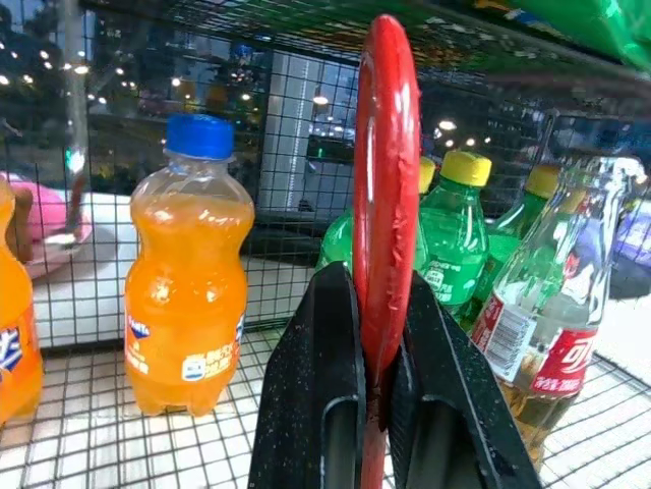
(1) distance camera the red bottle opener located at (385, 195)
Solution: about 5.7 cm
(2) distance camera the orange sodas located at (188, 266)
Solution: about 20.7 cm
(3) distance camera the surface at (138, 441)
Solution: about 22.3 cm
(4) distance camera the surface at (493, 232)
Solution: about 29.2 cm
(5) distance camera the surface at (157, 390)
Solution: about 23.0 cm
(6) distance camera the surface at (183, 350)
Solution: about 22.0 cm
